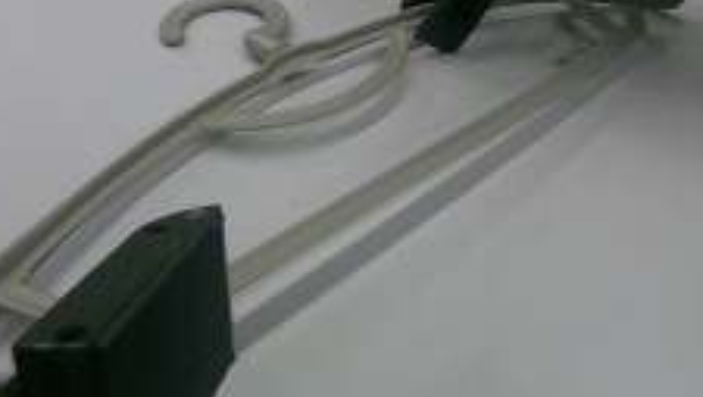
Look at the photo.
real distance the spot at [610, 254] to the spot at [367, 289] ... 9.7 cm
more distant of the spot at [170, 60] / the spot at [7, 289] ... The spot at [170, 60]
distance camera to the spot at [35, 251] ... 24.5 cm
real distance the spot at [7, 289] to the spot at [170, 60] ... 15.2 cm
range to the spot at [642, 4] ... 38.0 cm
the spot at [610, 254] z-depth ... 25.7 cm
depth to the spot at [95, 292] ... 7.8 cm
the spot at [642, 4] ↔ the spot at [95, 292] distance ... 38.1 cm
